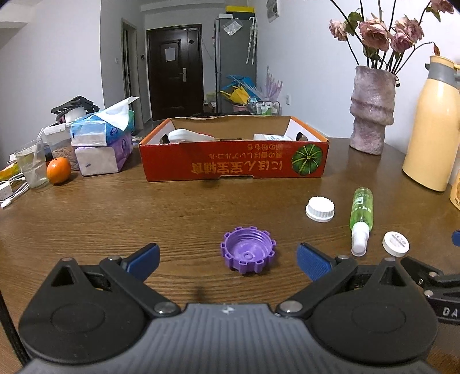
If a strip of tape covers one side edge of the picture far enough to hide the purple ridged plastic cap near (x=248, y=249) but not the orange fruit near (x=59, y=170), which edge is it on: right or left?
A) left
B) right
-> B
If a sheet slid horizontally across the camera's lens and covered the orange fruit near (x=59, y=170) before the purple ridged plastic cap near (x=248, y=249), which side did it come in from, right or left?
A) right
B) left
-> B
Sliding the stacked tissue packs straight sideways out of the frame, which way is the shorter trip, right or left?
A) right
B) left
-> B
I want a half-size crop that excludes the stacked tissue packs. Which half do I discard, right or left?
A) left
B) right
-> A
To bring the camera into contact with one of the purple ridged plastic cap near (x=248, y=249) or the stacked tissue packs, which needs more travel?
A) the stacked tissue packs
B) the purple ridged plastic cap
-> A
